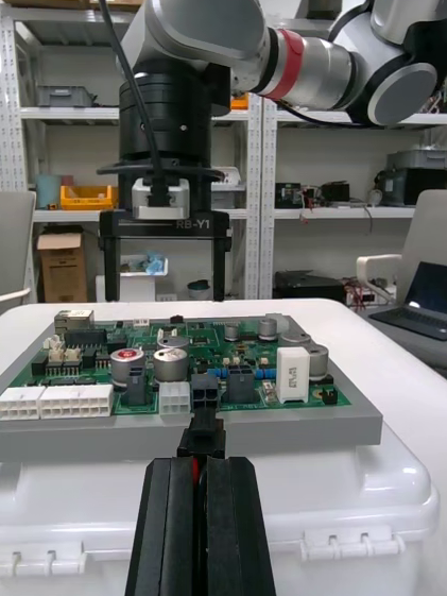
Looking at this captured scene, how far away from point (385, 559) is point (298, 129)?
3.087m

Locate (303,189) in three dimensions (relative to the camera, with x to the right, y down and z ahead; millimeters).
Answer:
(525, -718, 2744)

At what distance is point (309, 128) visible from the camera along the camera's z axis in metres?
2.967

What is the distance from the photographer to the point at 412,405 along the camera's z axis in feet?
1.669

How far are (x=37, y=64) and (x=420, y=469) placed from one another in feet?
10.310

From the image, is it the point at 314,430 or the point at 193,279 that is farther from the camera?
the point at 193,279

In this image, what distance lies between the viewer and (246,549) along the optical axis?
0.085 meters

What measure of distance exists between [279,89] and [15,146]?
229.7cm

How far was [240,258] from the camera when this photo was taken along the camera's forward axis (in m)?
2.909

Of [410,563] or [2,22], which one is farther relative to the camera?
[2,22]

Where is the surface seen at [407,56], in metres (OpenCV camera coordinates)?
(0.199, -0.262, 0.444)

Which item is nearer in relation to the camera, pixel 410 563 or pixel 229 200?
pixel 410 563

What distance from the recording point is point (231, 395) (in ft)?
0.678

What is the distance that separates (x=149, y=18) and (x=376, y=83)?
266mm

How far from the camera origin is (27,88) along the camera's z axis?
7.888 feet

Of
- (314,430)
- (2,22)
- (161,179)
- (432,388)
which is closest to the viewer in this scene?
(314,430)

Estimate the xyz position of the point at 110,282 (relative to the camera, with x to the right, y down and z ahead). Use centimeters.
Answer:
(-10.2, -1.5, 37.5)

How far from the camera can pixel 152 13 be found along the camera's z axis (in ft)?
1.018

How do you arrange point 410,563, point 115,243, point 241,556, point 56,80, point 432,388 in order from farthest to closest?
point 56,80 → point 432,388 → point 115,243 → point 410,563 → point 241,556

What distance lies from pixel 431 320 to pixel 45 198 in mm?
2246

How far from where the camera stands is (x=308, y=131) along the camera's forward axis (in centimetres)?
297.2

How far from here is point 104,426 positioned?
18.5 centimetres

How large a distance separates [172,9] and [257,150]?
233.6 centimetres
